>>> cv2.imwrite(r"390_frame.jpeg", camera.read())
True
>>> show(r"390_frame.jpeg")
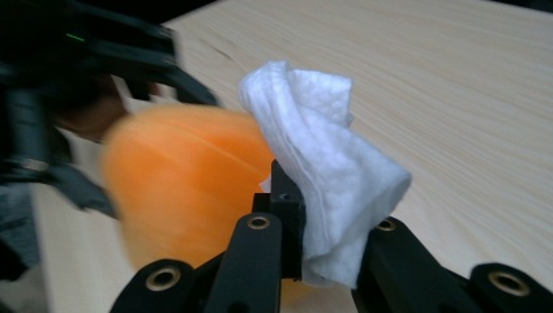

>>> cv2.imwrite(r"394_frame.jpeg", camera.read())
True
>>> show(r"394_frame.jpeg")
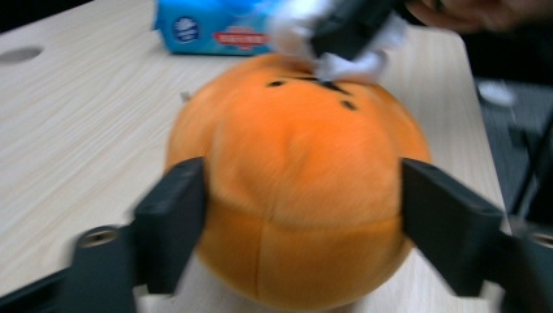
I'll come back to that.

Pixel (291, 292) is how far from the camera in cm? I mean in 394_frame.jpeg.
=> Looks like 8.0 centimeters.
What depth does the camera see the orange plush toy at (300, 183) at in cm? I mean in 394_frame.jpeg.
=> 7.4 centimeters.
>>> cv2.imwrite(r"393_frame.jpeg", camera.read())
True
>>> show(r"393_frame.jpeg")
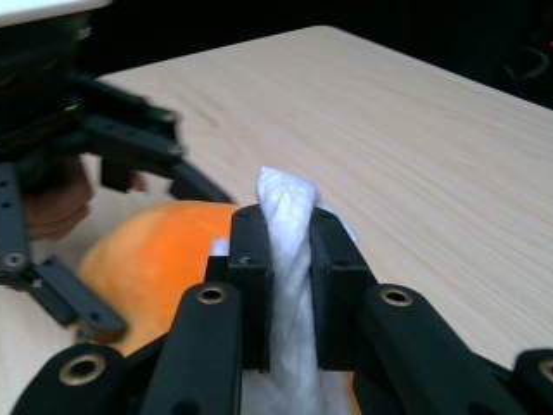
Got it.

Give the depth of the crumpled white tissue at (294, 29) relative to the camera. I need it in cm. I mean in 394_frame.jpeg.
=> Roughly 10.5 centimeters from the viewpoint.
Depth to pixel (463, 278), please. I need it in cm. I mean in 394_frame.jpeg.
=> Roughly 6.6 centimeters.
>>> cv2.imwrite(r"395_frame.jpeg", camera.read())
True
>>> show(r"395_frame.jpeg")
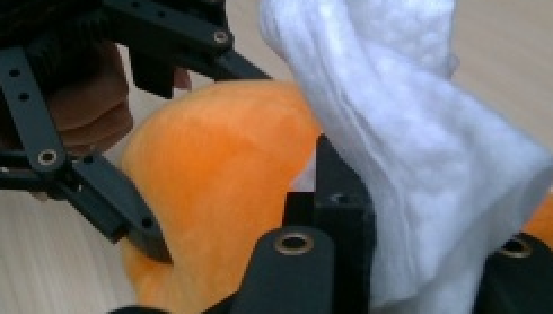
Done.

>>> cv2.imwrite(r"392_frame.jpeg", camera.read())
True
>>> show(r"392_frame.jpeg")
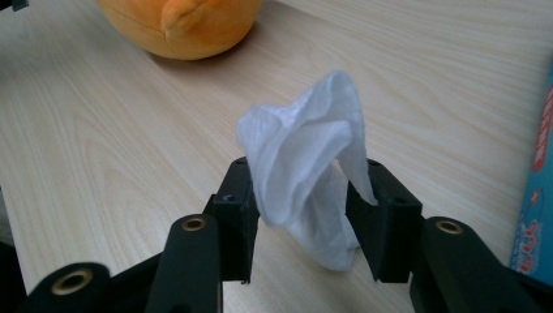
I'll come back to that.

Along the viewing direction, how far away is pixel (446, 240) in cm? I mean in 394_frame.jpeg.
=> The camera is 6.9 centimeters from pixel (446, 240).
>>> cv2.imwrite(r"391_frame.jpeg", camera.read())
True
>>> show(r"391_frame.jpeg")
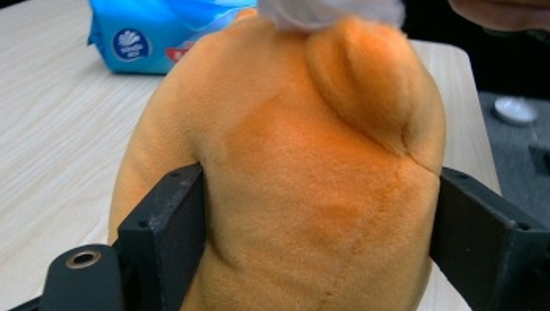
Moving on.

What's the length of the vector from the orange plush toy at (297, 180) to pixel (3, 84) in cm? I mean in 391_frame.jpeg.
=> Somewhere around 35.7 centimeters.
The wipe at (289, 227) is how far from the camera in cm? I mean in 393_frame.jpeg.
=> Depth: 9.6 centimeters.
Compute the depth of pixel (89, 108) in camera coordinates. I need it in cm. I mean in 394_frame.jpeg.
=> Close to 26.3 centimeters.
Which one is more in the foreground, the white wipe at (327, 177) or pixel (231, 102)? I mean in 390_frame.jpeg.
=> The white wipe at (327, 177), by the look of it.
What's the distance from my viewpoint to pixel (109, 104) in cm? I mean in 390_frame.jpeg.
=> The depth is 19.5 centimeters.
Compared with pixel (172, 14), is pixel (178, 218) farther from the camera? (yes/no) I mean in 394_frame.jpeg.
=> No.
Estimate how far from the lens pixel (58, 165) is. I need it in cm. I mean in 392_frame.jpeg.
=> It's about 21.4 centimeters away.
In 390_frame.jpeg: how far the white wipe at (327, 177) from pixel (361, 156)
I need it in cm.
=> Around 1.1 centimeters.
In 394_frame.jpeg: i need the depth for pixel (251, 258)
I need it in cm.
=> About 7.9 centimeters from the camera.
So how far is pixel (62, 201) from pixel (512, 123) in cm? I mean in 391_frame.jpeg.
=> It's about 162.3 centimeters.
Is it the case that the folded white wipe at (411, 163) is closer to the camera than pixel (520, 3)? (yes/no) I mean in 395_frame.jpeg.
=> Yes.
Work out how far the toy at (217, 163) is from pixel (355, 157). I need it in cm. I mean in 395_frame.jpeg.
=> 4.0 centimeters or so.
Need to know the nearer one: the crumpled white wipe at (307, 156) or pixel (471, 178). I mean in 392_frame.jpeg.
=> The crumpled white wipe at (307, 156), by the look of it.
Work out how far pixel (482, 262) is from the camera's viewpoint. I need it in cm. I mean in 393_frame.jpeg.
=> Close to 27.7 centimeters.
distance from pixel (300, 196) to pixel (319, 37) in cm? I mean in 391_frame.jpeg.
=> Around 3.7 centimeters, point to point.
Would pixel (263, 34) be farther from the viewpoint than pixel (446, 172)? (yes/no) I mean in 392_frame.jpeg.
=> Yes.
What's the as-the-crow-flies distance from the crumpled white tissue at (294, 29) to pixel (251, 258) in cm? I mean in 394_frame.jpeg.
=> It comes to 8.2 centimeters.
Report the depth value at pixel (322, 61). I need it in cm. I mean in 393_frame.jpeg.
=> Roughly 53.6 centimeters from the viewpoint.
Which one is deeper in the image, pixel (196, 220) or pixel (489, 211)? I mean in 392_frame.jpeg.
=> My answer is pixel (489, 211).
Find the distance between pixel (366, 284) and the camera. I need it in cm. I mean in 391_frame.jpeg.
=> Maybe 7.4 centimeters.
